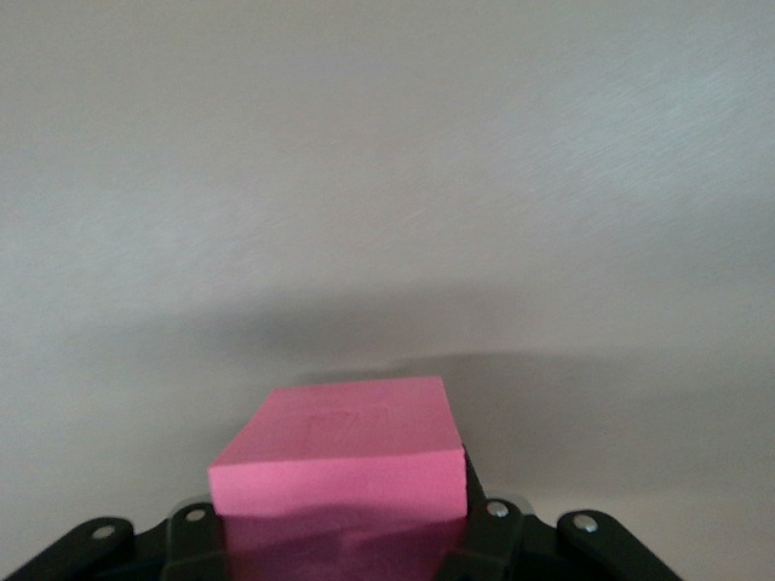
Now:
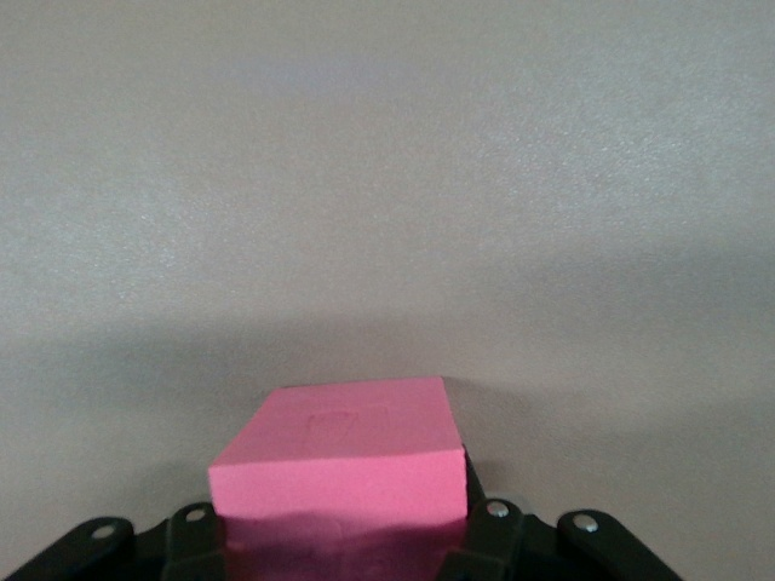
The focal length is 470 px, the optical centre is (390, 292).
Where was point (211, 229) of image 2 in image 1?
[81, 394]
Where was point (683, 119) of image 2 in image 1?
[372, 329]
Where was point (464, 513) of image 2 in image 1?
on the gripper
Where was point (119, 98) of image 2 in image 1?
[19, 308]
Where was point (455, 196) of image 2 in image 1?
[226, 378]
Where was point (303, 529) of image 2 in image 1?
moved
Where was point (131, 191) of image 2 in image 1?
[32, 368]
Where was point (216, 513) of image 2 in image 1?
on the gripper
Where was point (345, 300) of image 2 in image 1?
[164, 444]
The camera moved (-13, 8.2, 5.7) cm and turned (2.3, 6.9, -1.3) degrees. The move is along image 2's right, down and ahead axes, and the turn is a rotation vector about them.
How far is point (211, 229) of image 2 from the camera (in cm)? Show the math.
Same point in image 1: (81, 394)
Lens distortion: small
Without the rotation = (81, 394) rotated by (-2.3, -6.9, 1.3) degrees = (-14, 416)
Shift in x = -14 − 211 = -225 px
Pixels from centre = -14 − 390 = -404 px
Depth = (focal length × move right − pixels from centre × move ahead) / shift = (470 × (-13) − (-404) × 5.7) / (-225) = (-6110 − (-2302.8)) / (-225) = -3807.2 / (-225) = 16.9 cm
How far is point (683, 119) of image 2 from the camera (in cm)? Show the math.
Same point in image 1: (372, 329)
Lens distortion: small
Without the rotation = (372, 329) rotated by (-2.3, -6.9, 1.3) degrees = (314, 348)
Shift in x = 314 − 683 = -369 px
Pixels from centre = 314 − 390 = -76 px
Depth = (focal length × move right − pixels from centre × move ahead) / shift = (470 × (-13) − (-76) × 5.7) / (-369) = (-6110 − (-433.2)) / (-369) = -5676.8 / (-369) = 15.4 cm
